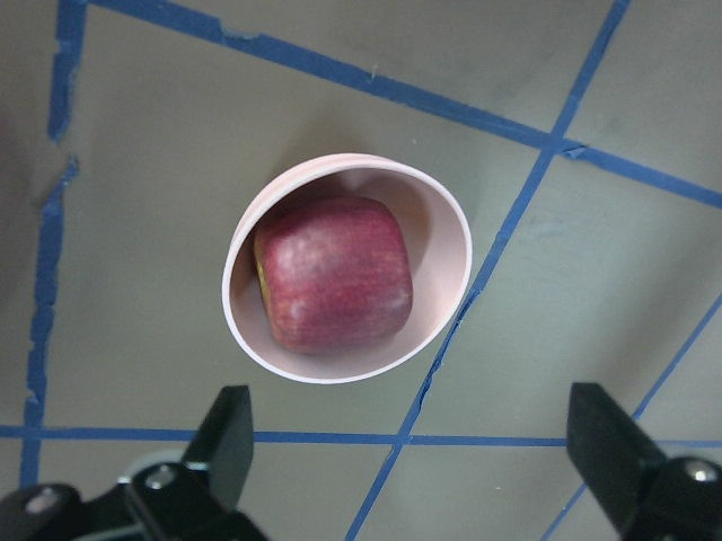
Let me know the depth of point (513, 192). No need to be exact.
approximately 31 cm

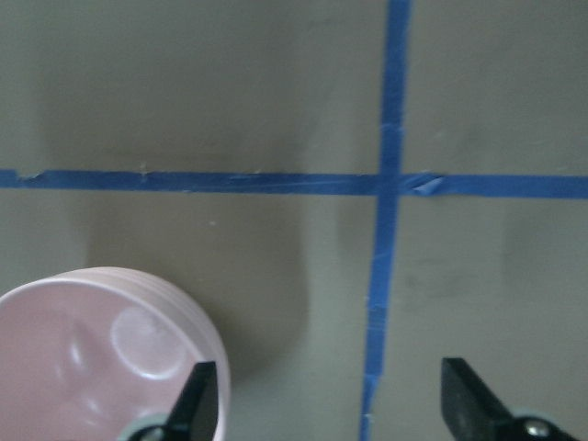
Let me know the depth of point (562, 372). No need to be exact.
approximately 21 cm

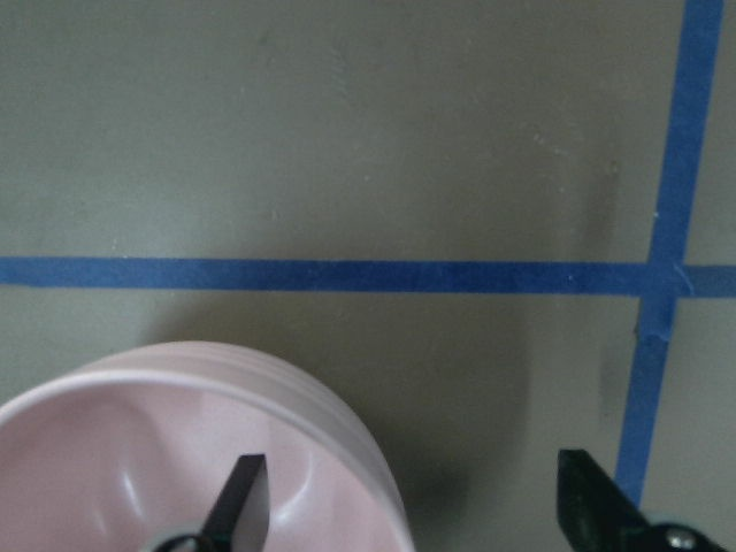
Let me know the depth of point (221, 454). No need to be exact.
approximately 18 cm

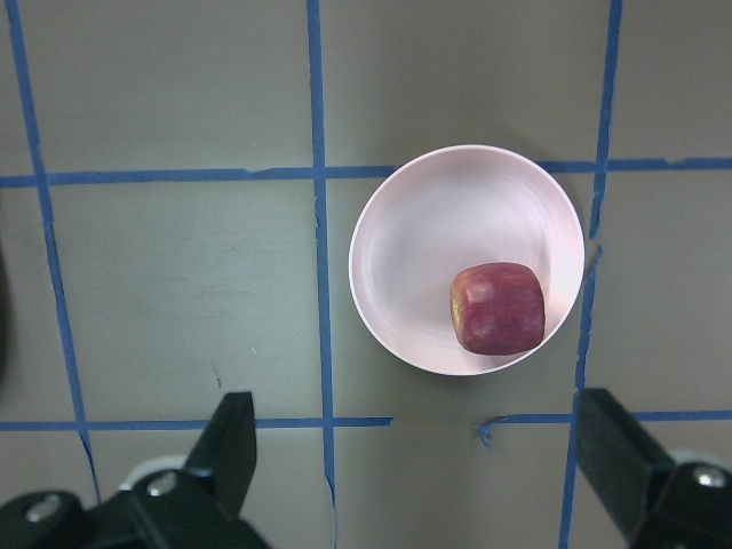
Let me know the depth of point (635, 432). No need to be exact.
approximately 12 cm

